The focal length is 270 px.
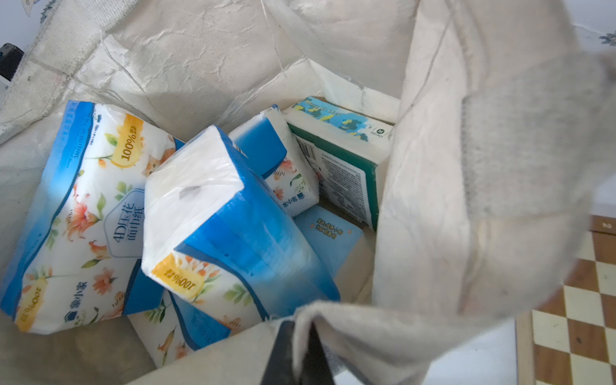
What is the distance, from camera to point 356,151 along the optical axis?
208 millimetres

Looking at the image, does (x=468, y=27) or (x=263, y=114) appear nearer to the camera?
(x=468, y=27)

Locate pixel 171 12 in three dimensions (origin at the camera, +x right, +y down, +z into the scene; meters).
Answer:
(-0.091, -0.112, 0.173)

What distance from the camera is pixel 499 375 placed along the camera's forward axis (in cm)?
26.8

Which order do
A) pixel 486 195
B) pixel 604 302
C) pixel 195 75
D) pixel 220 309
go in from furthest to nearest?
pixel 604 302 → pixel 195 75 → pixel 220 309 → pixel 486 195

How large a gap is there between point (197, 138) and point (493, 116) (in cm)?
16.1

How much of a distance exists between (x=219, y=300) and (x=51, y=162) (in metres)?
0.135

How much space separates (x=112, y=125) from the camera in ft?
0.533

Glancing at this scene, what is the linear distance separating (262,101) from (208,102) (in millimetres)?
53

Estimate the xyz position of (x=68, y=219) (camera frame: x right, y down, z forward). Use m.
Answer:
(-0.148, 0.016, 0.161)

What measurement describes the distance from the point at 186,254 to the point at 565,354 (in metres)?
0.313

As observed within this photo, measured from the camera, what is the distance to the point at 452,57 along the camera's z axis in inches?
3.29

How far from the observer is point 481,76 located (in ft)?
0.248

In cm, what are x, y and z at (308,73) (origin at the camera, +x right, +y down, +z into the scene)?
(-0.1, -10.9, 26.2)

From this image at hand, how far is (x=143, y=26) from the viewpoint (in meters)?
0.172

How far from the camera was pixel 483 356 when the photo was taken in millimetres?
275

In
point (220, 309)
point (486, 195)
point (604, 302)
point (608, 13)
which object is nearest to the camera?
point (486, 195)

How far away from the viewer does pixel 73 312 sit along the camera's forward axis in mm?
176

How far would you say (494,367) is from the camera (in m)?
0.270

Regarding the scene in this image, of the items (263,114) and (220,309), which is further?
(263,114)

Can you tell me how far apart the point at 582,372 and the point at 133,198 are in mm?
372

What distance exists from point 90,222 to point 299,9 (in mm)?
177

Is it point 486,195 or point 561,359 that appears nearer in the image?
point 486,195
